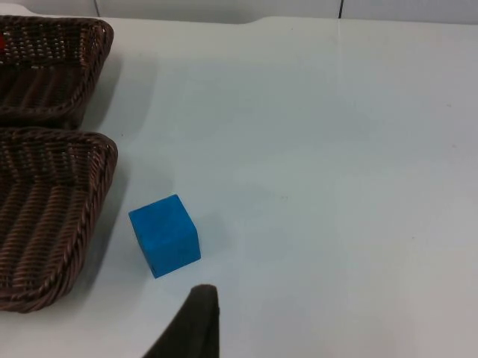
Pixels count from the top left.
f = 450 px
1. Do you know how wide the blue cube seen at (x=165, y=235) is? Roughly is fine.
5 cm
